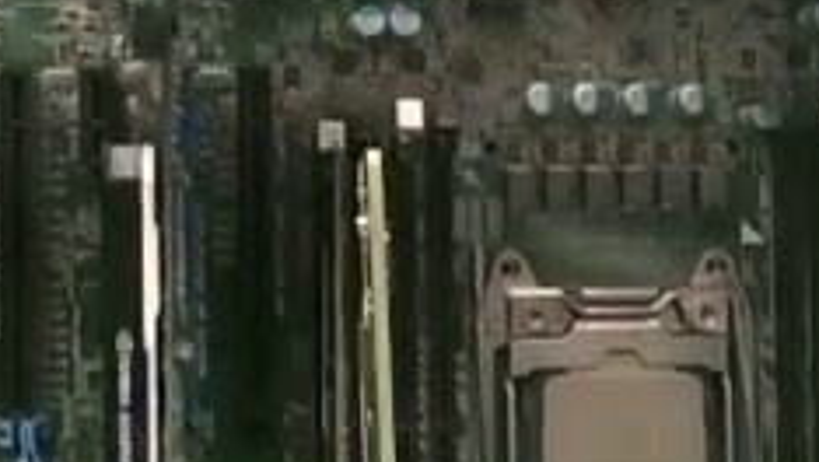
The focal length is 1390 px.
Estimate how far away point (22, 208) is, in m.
0.36
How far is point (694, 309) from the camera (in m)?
0.37
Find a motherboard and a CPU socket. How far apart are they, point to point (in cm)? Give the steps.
Motherboard: pixel (57, 281), depth ≈ 36.1 cm
CPU socket: pixel (617, 449), depth ≈ 36.3 cm
Difference in the image plane ≈ 15.3 cm
Depth difference = 36.3 - 36.1 = 0.2 cm
Distance = √(difference in the image plane² + depth difference²) = √(15.3² + 0.2²) = 15.3 cm
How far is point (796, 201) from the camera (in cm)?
37.5
